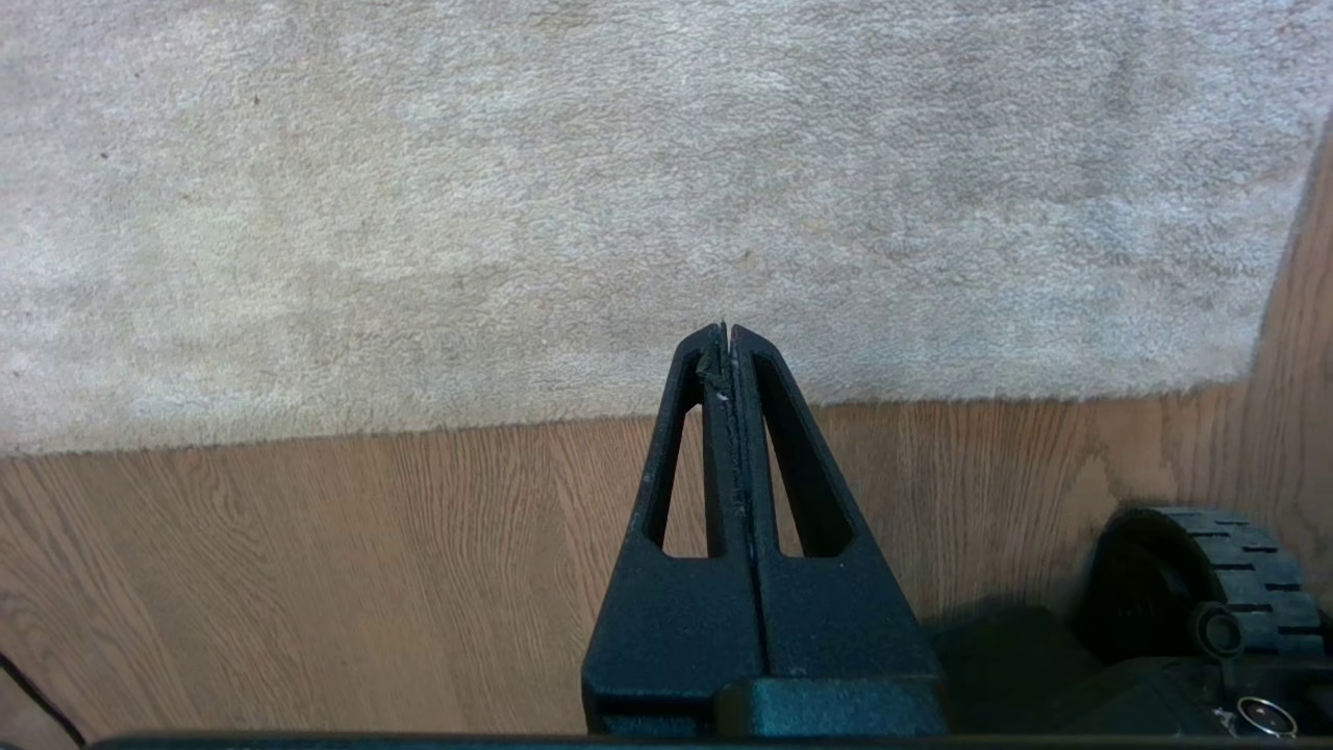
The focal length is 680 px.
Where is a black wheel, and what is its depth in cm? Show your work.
Location: (1182, 558)
Edges: (1088, 586), (1301, 579)
Apparent size = sqrt((1301 - 1088)**2 + (586 - 579)**2) = 213 px
Real size ~ 13.9 cm
Depth = focal length * real size / apparent size = 680 * 13.9 / 213 = 44.4 cm
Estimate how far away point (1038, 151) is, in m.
0.404
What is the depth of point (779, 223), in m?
0.431
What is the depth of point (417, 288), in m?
0.461
